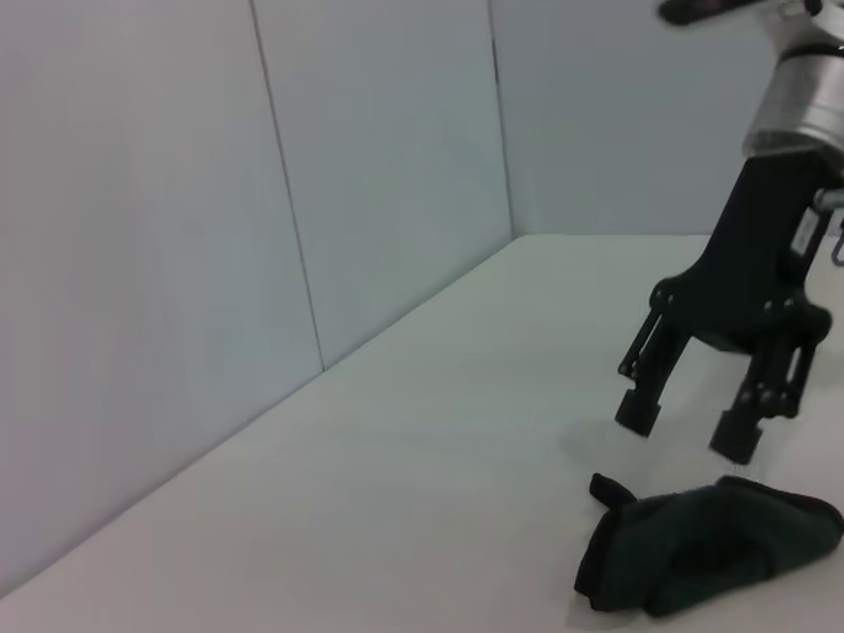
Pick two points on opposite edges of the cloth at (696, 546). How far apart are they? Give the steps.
Actual span: about 12.5 cm
Opposite edges: (590, 545), (836, 548)
Apparent span = sqrt((836 - 590)^2 + (548 - 545)^2) = 246 px
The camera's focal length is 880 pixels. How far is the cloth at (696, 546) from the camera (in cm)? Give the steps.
Depth = focal length * actual span / apparent span = 880 * 12.5 / 246 = 44.7 cm
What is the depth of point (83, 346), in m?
0.528
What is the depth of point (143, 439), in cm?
57.3
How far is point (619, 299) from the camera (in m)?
0.807
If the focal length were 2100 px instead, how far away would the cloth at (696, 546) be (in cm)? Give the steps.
Depth = focal length * actual span / apparent span = 2100 * 12.5 / 246 = 106.7 cm
